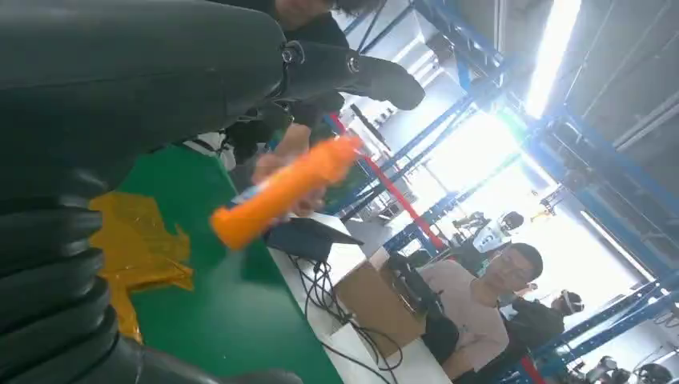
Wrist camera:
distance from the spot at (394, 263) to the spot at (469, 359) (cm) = 72.0
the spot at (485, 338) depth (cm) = 134.2
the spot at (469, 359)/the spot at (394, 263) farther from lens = spot at (469, 359)
